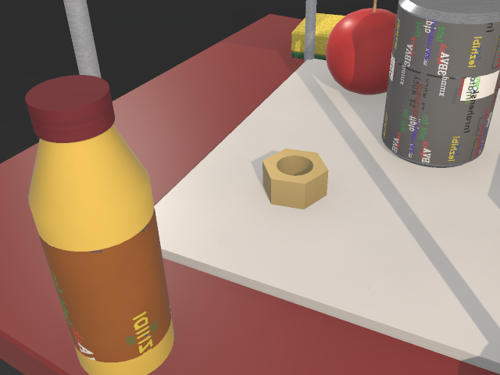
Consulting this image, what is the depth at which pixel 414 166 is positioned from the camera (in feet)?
1.300

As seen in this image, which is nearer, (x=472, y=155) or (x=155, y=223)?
(x=155, y=223)

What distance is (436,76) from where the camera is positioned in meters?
0.354

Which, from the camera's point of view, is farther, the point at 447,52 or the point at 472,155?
the point at 472,155

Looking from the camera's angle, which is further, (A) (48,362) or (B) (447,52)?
(B) (447,52)

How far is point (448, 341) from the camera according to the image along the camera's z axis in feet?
0.886

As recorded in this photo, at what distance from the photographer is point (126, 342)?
25.0 centimetres

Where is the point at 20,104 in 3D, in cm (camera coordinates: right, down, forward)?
(-105.0, -38.1, 253.7)

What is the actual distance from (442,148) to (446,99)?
0.037 metres

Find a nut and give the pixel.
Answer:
(294, 186)

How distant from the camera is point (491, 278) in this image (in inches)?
11.96

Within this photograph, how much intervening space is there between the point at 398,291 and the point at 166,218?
150 millimetres

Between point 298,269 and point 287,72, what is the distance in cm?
29.1

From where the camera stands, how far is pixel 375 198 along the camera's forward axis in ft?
1.204

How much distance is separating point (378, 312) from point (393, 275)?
30 mm

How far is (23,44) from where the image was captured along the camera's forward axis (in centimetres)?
317.0

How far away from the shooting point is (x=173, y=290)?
31.3 centimetres

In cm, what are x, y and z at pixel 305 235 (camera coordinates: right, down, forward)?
(3.4, 2.9, 33.8)
